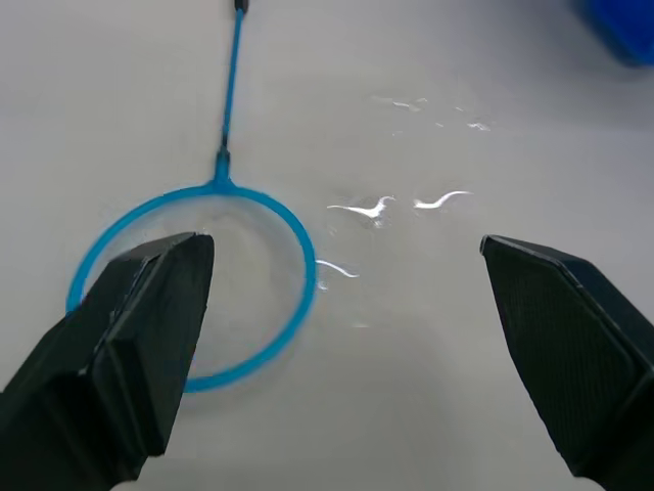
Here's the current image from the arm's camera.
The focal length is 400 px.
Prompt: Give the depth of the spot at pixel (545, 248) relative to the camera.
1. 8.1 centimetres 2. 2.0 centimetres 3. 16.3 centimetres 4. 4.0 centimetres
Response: 1

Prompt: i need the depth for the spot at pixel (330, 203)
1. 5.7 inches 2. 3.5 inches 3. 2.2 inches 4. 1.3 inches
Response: 1

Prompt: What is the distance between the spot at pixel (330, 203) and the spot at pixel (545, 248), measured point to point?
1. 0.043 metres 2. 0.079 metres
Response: 2

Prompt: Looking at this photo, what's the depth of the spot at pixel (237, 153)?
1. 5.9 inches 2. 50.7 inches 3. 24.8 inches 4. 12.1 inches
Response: 1

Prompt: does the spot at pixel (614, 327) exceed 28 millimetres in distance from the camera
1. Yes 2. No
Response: 1

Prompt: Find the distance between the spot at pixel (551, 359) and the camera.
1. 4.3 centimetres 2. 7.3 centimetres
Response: 2

